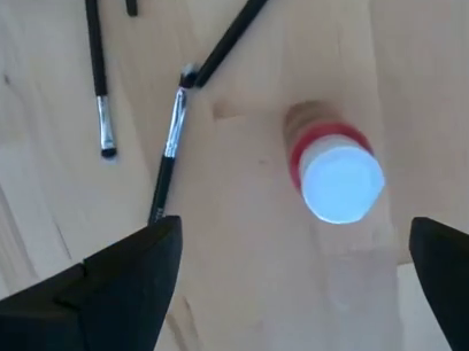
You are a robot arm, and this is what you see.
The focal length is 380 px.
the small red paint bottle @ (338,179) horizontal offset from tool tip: right by 0.5 inches
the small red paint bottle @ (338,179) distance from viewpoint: 4.7 inches
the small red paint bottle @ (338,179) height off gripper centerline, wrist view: up by 0.4 inches
